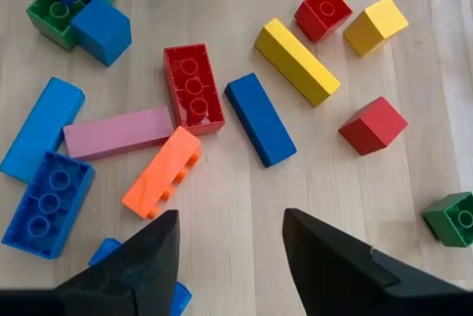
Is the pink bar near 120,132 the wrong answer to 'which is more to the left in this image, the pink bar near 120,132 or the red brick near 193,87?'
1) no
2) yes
1) no
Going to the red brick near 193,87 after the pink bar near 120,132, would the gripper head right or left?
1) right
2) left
1) right
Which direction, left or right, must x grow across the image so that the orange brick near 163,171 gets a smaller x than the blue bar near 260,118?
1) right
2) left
1) right
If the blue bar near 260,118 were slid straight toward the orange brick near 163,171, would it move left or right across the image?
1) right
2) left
2) left
